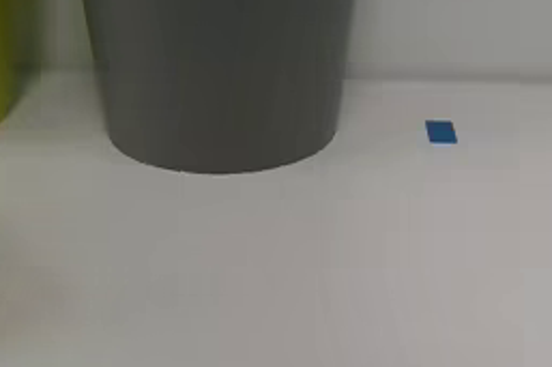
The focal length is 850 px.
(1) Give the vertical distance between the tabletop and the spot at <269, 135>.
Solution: ~0.023 m
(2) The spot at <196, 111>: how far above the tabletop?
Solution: ~0.041 m
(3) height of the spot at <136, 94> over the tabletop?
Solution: ~0.046 m
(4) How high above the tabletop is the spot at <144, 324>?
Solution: ~0.000 m
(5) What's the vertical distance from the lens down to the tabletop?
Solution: ~0.224 m
